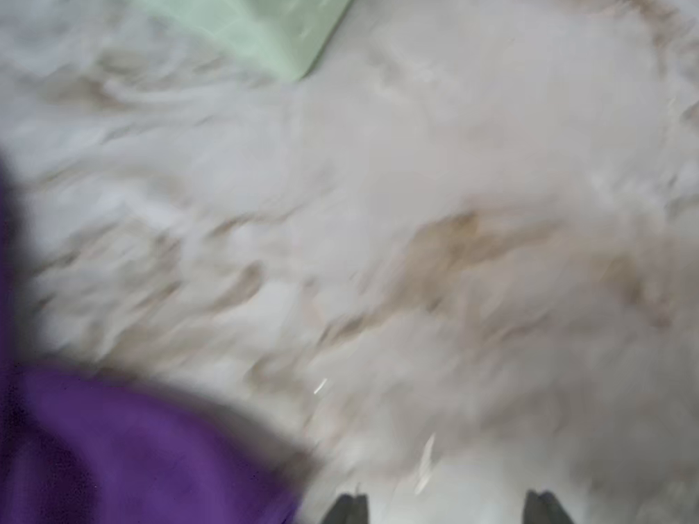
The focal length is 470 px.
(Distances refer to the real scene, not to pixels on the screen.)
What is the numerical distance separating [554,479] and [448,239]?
0.288 feet

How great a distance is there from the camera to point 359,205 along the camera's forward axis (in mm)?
186

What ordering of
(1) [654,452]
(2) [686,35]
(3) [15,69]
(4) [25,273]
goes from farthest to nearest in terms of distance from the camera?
(3) [15,69], (4) [25,273], (2) [686,35], (1) [654,452]

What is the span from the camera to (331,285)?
0.182 m

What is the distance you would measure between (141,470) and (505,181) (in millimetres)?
165

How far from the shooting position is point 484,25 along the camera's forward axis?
188mm

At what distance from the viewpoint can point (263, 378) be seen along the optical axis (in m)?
0.182

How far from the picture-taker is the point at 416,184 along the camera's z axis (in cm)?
18.2

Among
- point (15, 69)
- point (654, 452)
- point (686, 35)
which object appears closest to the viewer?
point (654, 452)

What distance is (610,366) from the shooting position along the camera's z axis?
153mm

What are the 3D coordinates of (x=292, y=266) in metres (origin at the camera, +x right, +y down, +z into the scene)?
(-0.020, 0.001, 0.187)

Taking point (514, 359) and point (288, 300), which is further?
point (288, 300)

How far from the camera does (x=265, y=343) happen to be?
0.185 meters

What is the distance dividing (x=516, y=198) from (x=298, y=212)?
0.086m

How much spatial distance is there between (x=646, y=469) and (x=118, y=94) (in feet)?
0.813

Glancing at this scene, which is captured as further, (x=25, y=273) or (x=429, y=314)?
(x=25, y=273)

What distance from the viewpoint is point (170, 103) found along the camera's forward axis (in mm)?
213

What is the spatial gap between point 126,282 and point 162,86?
0.254 feet

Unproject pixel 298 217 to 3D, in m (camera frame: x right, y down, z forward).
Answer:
(-0.018, -0.016, 0.191)

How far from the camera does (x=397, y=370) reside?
0.171m

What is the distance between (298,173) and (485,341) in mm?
96

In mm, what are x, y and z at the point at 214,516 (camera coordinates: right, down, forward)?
(-41, 78, 167)
